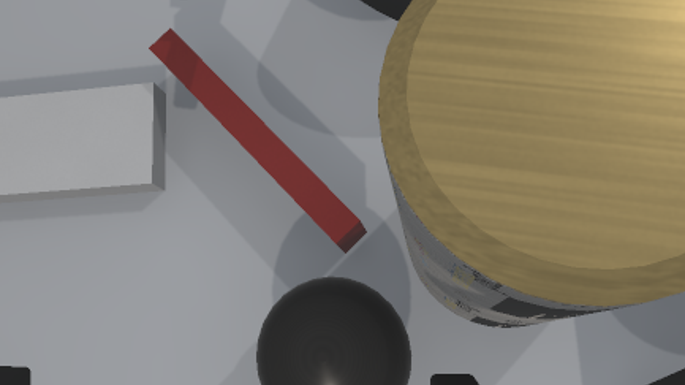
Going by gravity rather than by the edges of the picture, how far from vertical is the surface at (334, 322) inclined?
66°
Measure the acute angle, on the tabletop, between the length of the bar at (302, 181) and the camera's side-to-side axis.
46°
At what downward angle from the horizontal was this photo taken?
77°
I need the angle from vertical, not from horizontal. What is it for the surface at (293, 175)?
90°
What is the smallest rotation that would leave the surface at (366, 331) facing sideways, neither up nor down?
54°
